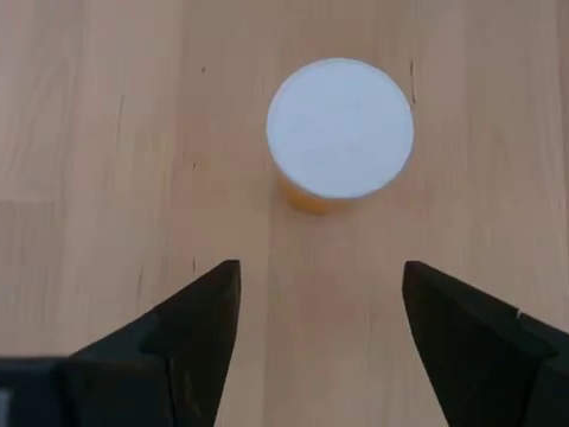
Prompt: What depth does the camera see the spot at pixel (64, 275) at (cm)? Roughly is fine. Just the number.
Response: 17

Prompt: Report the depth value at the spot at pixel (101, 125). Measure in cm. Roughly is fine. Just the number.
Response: 18

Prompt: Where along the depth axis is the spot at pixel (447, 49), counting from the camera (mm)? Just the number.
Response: 187

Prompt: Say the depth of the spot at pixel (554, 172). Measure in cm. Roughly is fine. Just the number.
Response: 18

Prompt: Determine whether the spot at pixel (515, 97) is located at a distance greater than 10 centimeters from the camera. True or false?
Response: true

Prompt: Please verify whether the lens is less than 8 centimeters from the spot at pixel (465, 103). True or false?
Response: false

